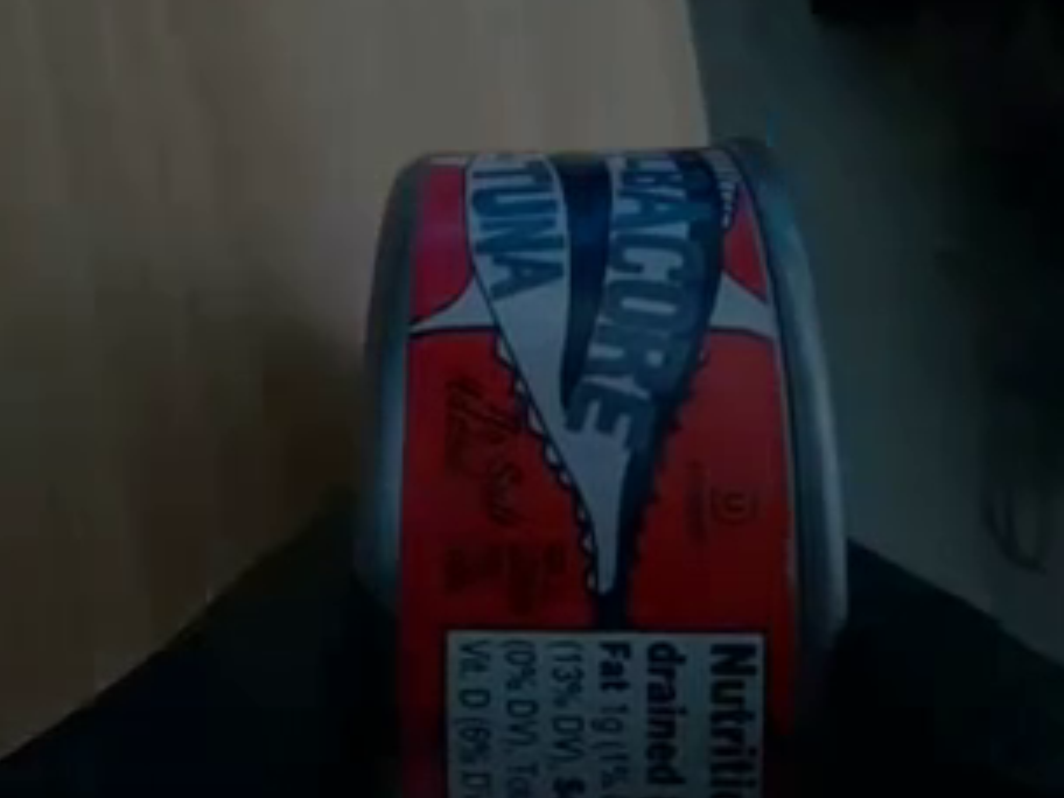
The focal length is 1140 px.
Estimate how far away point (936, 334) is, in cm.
198.9
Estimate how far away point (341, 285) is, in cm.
15.7
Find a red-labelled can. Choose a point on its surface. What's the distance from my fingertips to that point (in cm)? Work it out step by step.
Where the fingertips would meet: at (539, 529), depth ~ 10.9 cm
Red-labelled can: at (603, 572), depth ~ 7.4 cm
Forward = object depth - fingertip depth = 7.4 - 10.9 = -3.5 cm
Right of the fingertips ~ 0.1 cm
Down from the fingertips ~ -0.3 cm
Distance = sqrt(forward**2 + right**2 + down**2) = sqrt((-3.5)**2 + 0.1**2 + (-0.3)**2) = 3.5 cm
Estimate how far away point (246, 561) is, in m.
0.14
